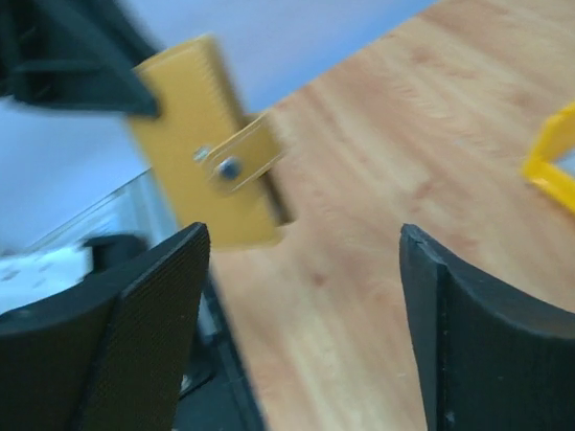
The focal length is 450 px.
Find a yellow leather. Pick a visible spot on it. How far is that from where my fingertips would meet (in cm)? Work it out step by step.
Where the fingertips would meet: at (304, 236), depth ≈ 14.9 cm
Yellow leather: at (198, 127), depth ≈ 21.3 cm
Forward = object depth − fingertip depth = 21.3 − 14.9 = 6.4 cm
Right of the fingertips ≈ -5.3 cm
Down from the fingertips ≈ -4.3 cm
Distance = √(forward² + right² + down²) = √(6.4² + (-5.3)² + (-4.3)²) = 9.4 cm
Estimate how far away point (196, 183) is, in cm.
23.0
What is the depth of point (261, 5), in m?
0.691
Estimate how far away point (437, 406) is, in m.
0.100
